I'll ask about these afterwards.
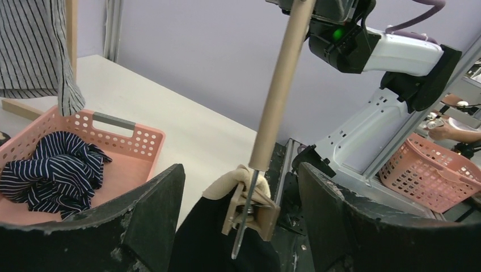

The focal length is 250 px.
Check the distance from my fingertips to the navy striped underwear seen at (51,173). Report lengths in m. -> 0.332 meters.
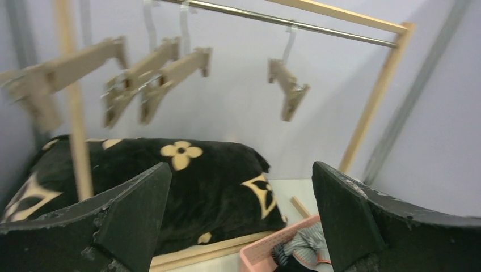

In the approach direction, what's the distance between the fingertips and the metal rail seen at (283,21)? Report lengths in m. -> 0.302 meters.
